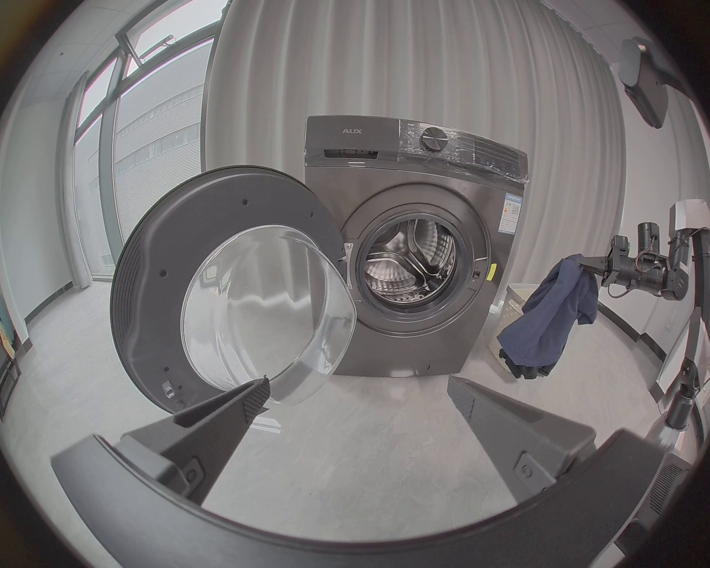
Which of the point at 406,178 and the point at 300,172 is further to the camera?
the point at 300,172

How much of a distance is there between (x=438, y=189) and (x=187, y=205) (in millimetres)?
498

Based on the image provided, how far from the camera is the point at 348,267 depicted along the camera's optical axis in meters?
0.529

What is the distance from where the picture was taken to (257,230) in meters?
0.251

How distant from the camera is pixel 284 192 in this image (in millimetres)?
268

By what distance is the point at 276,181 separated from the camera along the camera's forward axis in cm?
25.1

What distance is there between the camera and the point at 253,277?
0.270 metres

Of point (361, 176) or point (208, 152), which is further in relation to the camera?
point (208, 152)

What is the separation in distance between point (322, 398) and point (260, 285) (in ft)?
1.841

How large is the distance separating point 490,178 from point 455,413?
78.4cm

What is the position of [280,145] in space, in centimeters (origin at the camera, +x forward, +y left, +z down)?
(79.4, 36.9, -69.7)

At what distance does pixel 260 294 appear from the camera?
0.290m

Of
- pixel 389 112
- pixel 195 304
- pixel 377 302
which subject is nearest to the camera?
pixel 195 304

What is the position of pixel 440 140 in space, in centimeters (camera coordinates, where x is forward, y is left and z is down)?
(35.3, -20.0, -33.2)

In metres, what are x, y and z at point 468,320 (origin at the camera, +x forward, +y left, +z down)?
(0.597, -0.396, 0.124)

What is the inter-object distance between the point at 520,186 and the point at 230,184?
2.193 feet

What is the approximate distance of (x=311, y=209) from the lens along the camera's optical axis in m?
0.326

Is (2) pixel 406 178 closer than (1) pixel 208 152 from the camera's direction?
Yes

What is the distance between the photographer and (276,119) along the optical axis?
731 millimetres

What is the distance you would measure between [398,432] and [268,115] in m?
1.474

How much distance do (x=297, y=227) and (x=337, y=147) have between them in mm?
227

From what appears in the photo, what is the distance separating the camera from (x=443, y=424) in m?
0.549

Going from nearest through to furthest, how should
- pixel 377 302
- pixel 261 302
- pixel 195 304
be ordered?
pixel 195 304
pixel 261 302
pixel 377 302
